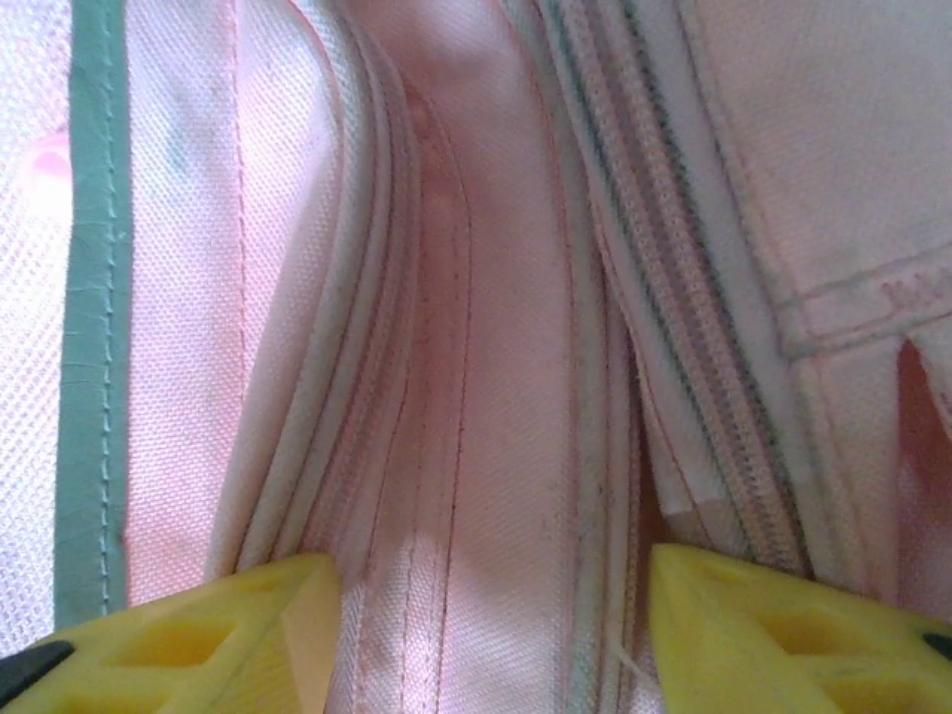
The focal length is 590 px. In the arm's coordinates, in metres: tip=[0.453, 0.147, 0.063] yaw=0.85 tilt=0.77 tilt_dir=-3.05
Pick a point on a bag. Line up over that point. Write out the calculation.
Bag: pixel (478, 301)
Where the gripper would land: (488, 580)
Error right in the picture ≈ 0.001 m
Error up in the picture ≈ 0.044 m
Picture right, in the arm's axes = (cos(yaw), sin(yaw)) = (cos(0.85), sin(0.85)) = (0.660, 0.751)
Picture up, in the arm's axes = (-sin(yaw), cos(yaw)) = (-0.751, 0.660)
Move = error right · picture right + error up · picture up = 0.001 · (0.660, 0.751) + 0.044 · (-0.751, 0.660) = (-0.032, 0.030) m
New position = tip + move = (0.453, 0.147) + (-0.032, 0.030) = (0.421, 0.177) m
Distance to move = √((-0.032)² + 0.030²) = 0.044 m
Lined up to begin with (within 0.02 m)? 0.044 ≥ 0.02, so no
